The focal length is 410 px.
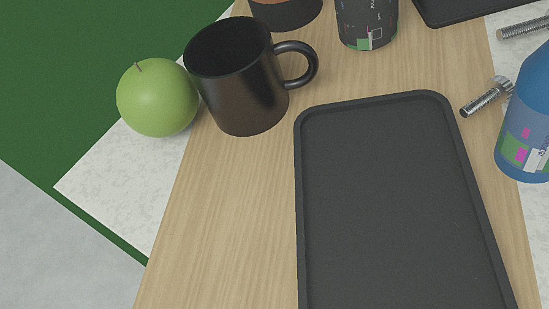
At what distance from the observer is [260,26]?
37.8cm

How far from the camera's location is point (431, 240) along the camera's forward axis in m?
0.303

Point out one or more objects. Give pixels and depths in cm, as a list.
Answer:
- mug (249,87): 35.8 cm
- bolt (494,92): 34.9 cm

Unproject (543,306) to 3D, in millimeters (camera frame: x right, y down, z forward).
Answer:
(174, 98, 266)

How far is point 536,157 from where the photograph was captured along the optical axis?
0.944ft

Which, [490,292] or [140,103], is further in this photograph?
[140,103]

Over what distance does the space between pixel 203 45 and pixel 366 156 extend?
0.614ft

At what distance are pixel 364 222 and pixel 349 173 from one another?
0.157 ft

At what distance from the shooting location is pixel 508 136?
11.66 inches

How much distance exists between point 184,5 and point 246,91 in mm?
589

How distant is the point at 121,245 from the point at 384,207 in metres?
0.797

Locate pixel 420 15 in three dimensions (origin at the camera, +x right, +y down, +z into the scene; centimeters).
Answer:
(15.8, -15.1, 44.6)

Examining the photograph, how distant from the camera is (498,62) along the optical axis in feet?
1.274

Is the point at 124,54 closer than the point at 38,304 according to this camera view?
Yes

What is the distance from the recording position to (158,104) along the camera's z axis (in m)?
0.378

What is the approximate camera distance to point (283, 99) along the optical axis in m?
0.402

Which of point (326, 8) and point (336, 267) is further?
point (326, 8)

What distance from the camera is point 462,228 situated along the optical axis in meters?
0.303
